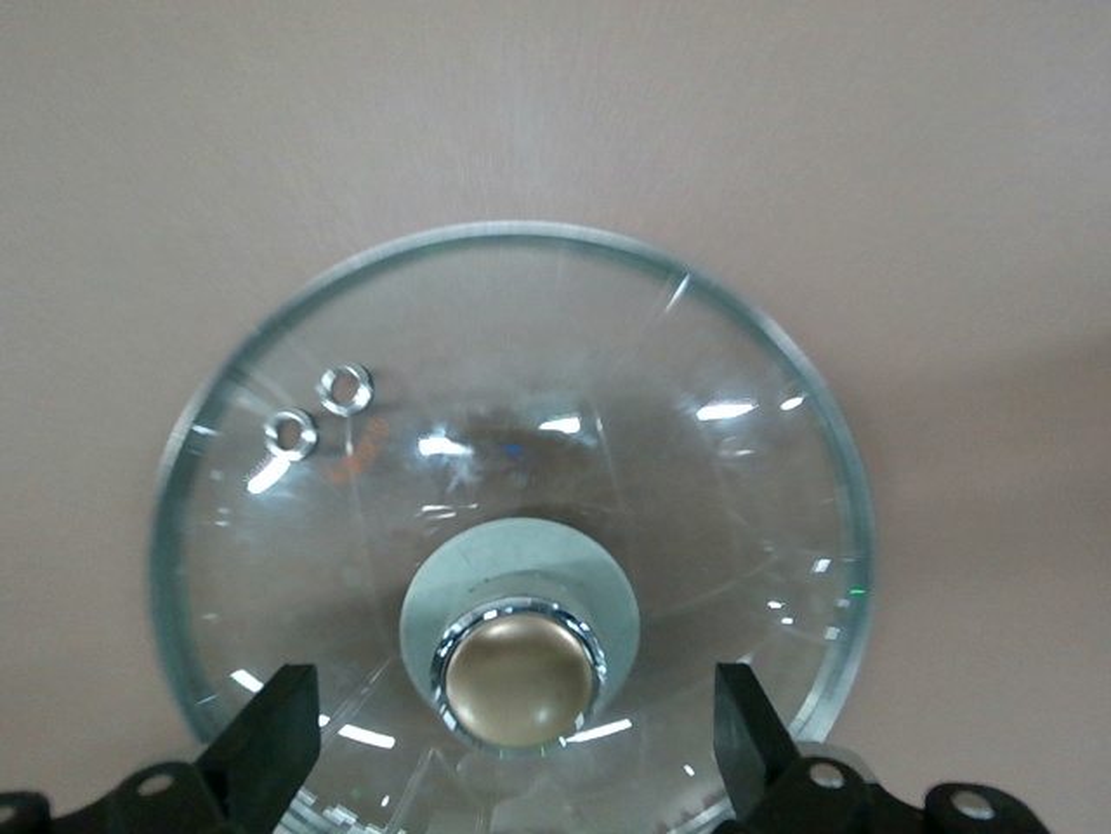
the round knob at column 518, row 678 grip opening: 3.8 cm.
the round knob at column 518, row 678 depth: 17.2 cm.
